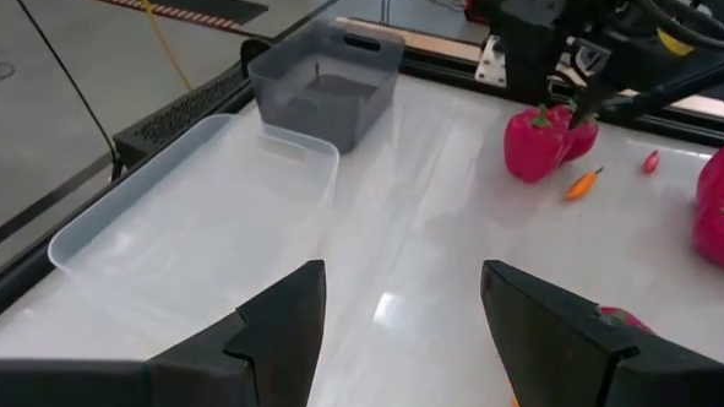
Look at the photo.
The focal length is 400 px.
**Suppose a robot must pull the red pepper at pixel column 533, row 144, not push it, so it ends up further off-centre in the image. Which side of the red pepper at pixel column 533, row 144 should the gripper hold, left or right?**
right

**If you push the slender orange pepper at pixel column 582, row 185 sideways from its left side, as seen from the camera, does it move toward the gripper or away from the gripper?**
away from the gripper

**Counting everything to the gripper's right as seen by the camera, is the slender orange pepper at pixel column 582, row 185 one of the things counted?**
yes

